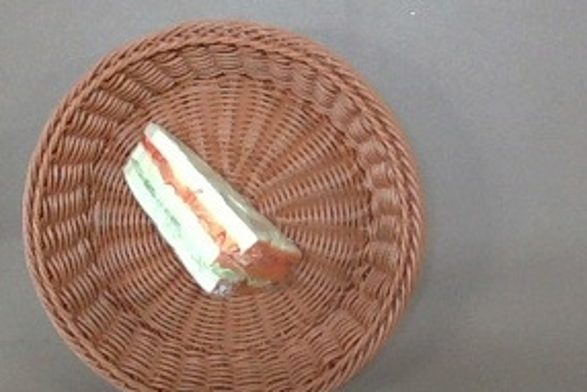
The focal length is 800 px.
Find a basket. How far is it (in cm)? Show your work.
Pixel: (85, 300)
Opposite edges: (82, 79), (367, 363)
Apparent span = sqrt((367 - 82)^2 + (363 - 79)^2) = 402 px
True span ≈ 29.2 cm
Depth = focal length * true span / apparent span = 800 * 29.2 / 402 = 58.1 cm
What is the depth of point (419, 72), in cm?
61.9
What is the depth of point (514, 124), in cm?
62.2
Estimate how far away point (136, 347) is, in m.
0.618
